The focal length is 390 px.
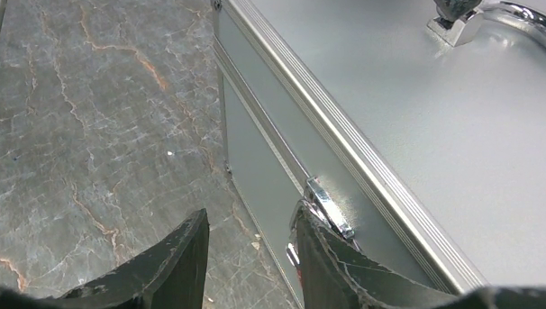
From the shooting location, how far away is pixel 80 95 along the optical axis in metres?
0.364

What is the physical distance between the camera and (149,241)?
10.76 inches

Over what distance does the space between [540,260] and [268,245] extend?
188 mm

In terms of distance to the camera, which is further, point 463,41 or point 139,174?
point 139,174

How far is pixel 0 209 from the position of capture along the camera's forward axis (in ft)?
0.930

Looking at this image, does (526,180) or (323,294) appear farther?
(526,180)

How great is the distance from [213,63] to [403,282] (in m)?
0.354

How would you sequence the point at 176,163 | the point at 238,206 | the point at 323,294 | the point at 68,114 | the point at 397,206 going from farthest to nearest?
the point at 68,114
the point at 176,163
the point at 238,206
the point at 397,206
the point at 323,294

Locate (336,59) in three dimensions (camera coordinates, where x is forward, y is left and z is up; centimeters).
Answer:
(15.7, -2.5, 3.8)

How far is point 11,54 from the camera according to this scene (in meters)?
0.397

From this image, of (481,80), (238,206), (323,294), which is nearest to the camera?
(323,294)

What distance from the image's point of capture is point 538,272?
0.102 m

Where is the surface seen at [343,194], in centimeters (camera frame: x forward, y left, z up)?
(13.9, -2.5, -1.4)

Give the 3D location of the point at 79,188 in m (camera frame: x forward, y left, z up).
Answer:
(0.298, 0.152, -0.027)

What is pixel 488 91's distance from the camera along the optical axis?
0.487ft

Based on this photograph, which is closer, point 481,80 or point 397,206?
point 397,206

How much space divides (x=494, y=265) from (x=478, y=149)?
42 millimetres

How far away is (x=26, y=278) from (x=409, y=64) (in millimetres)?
268

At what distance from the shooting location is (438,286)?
4.16 inches

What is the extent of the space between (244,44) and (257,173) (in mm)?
83

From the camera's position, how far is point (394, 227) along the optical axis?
0.385 feet

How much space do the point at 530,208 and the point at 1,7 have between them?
0.551 metres

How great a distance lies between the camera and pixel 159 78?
383mm
